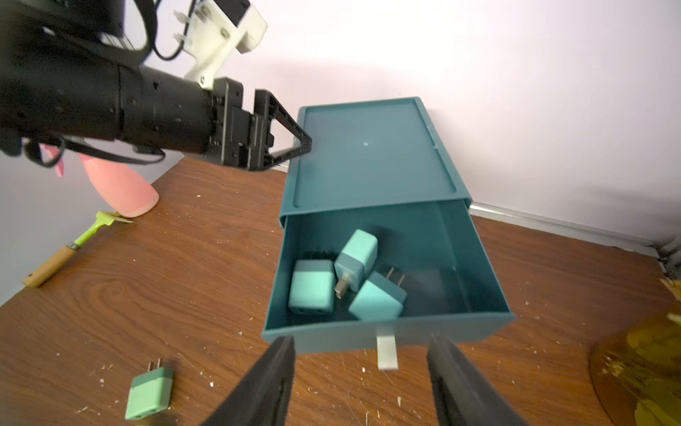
wrist cam: the stored green plug seen at <152, 385> above or below the jaws' center line, how far
Measure in centimetres.
down 25.5
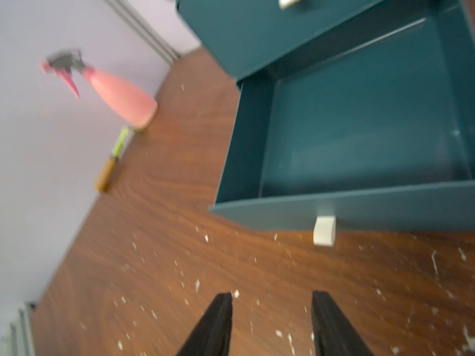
wrist cam: the drawer seen at <372, 137> above or below the jaws' center line, how far
Measure in centimetres.
up 3.6
